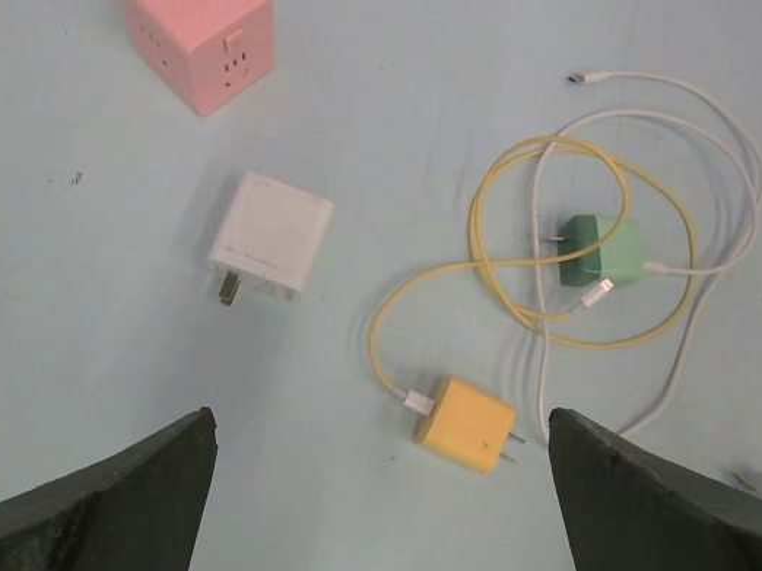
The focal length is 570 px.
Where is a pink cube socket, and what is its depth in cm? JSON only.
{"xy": [212, 47], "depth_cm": 29.8}
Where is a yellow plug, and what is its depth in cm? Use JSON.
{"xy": [467, 427], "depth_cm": 30.8}
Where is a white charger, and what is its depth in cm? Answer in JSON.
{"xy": [273, 230], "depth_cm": 30.6}
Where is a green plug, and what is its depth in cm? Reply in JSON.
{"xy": [618, 262], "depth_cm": 34.6}
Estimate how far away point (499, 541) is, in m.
0.327
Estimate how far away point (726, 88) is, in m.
0.425
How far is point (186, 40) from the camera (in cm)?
28.7
